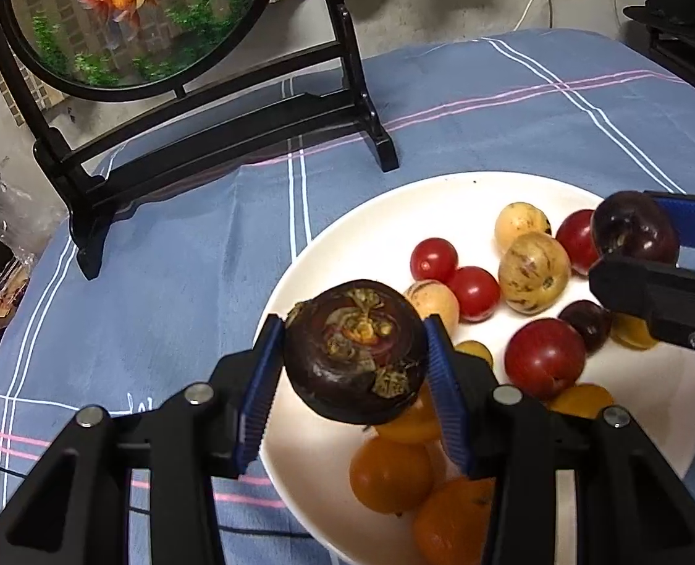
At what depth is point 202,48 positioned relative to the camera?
284 millimetres

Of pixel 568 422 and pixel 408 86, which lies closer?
pixel 568 422

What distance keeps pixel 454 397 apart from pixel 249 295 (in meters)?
0.212

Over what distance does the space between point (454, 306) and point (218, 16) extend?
1.021 feet

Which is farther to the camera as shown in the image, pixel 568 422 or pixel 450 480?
pixel 450 480

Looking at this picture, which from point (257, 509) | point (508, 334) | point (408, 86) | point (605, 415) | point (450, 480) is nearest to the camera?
point (605, 415)

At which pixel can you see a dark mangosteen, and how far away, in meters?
[357, 352], 0.104 meters

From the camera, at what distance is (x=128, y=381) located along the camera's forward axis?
0.799 ft

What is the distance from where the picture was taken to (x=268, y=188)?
14.21 inches

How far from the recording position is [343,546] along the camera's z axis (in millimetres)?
135

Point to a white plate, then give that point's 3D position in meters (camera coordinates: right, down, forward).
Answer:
(351,229), at (0.003, -0.036, 0.251)

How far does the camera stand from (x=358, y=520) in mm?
151

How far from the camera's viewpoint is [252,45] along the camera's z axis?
828mm

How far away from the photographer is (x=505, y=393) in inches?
3.19

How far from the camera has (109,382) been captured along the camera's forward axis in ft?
0.815

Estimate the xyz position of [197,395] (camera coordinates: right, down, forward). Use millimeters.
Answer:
(-34, 27, 81)

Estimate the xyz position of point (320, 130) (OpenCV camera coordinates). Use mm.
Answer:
(-31, -174, 412)

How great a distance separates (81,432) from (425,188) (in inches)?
9.64

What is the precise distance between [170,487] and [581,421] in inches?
3.46
